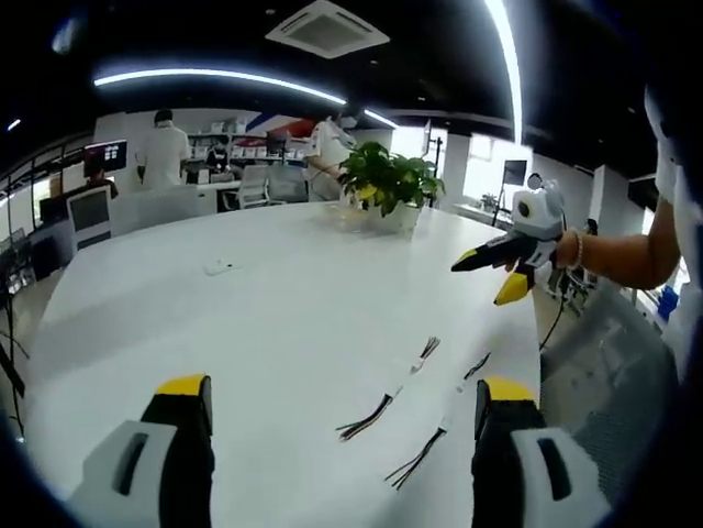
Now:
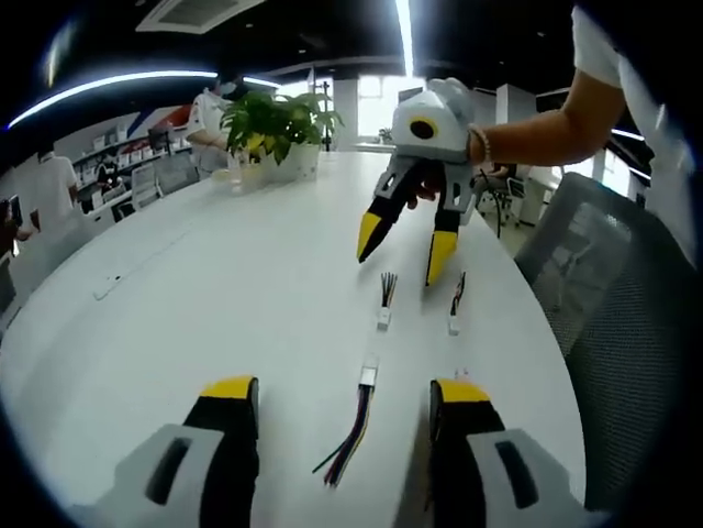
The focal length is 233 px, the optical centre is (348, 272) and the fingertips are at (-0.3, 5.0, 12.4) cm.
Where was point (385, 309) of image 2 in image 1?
[420, 359]
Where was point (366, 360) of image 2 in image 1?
[395, 384]
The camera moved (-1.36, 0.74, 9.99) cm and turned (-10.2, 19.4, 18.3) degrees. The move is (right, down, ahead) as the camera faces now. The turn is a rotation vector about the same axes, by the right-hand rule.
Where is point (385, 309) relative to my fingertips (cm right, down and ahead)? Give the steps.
In image 1: (420, 359)
Lens distortion: too large to triangulate
Depth ≈ 19.4 cm
Right of the camera = (x − centre x) × depth ÷ focal length = (385 − 348) × 19.4 ÷ 233 = 3.1 cm
Down from the camera = (y − centre y) × depth ÷ focal length = (309 − 272) × 19.4 ÷ 233 = 3.1 cm
Offset = (right, down, depth) − fingertips = (3.1, 3.1, 19.4) − (-0.3, 5.0, 12.4) = (3.4, -1.9, 7.0) cm
Between the fingers? no
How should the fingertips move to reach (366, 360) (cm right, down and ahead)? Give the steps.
In image 1: (395, 384)
Lens distortion: too large to triangulate
Depth ≈ 15.8 cm
Right of the camera ≈ 1.3 cm
Down from the camera ≈ 6.3 cm
Offset = (right, down, depth) − fingertips = (1.3, 6.3, 15.8) − (-0.3, 5.0, 12.4) = (1.6, 1.3, 3.4) cm
Between the fingers? no
